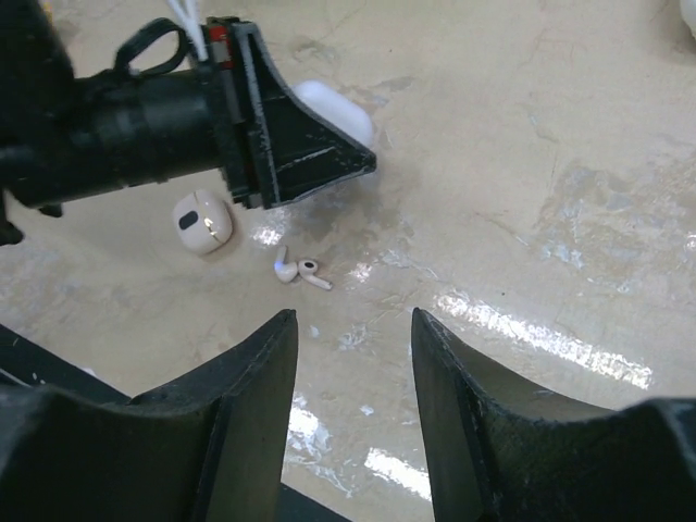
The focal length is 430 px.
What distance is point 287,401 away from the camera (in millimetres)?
129

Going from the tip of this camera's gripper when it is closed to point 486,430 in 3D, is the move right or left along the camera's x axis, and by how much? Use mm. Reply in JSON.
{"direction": "right", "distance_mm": 21}

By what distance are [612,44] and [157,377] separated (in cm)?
45.3

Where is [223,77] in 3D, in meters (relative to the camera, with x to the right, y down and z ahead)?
(-0.067, -0.096, 0.215)

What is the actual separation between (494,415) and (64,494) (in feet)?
0.166

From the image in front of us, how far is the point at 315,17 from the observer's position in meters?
0.406

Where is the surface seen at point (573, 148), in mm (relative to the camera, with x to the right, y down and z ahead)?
(164, -90, 320)

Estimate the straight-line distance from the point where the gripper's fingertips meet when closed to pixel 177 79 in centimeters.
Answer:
16.8

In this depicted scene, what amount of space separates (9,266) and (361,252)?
0.351 metres

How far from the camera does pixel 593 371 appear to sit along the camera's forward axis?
280 millimetres

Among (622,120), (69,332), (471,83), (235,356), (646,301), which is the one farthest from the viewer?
(69,332)

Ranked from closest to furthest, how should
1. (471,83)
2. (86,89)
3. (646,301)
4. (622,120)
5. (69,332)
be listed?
(86,89)
(646,301)
(622,120)
(471,83)
(69,332)

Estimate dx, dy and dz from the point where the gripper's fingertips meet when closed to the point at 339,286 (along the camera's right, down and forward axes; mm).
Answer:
(-12, -3, 184)

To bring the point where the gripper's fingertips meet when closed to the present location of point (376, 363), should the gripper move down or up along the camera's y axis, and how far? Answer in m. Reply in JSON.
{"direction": "down", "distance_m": 0.052}

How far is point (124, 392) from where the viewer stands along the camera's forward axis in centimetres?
35.1

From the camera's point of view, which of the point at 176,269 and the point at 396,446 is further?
the point at 176,269

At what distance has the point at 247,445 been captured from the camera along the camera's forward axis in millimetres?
83

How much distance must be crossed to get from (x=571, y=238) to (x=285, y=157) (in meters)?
0.207

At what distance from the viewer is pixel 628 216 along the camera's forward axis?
29.9 cm

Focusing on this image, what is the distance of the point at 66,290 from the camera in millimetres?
390

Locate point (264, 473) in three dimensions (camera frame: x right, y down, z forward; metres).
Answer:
(-0.021, 0.048, 0.098)

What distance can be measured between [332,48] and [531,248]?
25.5cm

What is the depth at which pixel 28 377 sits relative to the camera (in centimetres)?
37.6

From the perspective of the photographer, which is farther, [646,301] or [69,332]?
[69,332]

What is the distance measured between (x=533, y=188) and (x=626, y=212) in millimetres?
65

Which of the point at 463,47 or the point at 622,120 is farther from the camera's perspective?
the point at 463,47

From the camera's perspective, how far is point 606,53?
1.094ft
